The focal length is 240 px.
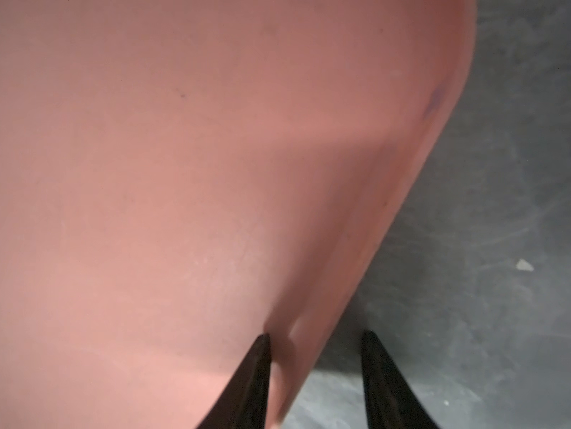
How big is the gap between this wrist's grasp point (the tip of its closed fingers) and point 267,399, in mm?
26

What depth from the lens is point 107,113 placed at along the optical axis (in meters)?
0.088

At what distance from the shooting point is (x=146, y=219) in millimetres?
96

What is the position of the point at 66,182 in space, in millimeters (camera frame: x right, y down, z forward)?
(-78, -11, 97)

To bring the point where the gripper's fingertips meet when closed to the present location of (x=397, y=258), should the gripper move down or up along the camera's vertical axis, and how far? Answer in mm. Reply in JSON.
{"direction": "up", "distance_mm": 33}

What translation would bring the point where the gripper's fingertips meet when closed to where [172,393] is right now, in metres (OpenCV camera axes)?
(-0.059, 0.026, 0.020)

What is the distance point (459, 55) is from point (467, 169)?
3.2 centimetres

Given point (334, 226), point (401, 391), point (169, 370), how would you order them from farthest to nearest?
point (169, 370), point (334, 226), point (401, 391)

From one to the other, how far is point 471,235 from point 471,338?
0.127ft

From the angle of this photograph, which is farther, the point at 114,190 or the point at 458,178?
the point at 114,190

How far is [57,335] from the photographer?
0.381 ft

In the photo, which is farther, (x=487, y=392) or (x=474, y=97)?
(x=487, y=392)

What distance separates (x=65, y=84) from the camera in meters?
0.088

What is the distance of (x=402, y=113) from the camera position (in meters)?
0.071

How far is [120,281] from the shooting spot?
0.104 meters

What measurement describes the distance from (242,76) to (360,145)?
0.141 feet

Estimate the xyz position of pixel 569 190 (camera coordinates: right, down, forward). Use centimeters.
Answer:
(9.3, -0.7, 6.8)

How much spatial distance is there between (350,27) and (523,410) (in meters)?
0.148

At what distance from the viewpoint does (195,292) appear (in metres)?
0.101

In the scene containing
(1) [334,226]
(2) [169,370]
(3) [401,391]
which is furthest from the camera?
(2) [169,370]

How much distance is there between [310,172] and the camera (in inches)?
3.20

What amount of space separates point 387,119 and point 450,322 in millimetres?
74

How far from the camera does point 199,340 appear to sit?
0.106 m

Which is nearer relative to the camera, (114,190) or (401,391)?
(401,391)

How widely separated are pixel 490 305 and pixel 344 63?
0.309ft

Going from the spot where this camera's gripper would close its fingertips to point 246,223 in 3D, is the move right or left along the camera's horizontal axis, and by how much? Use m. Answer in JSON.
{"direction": "left", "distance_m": 0.024}

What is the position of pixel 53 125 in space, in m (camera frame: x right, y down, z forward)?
(-0.079, -0.029, 0.093)
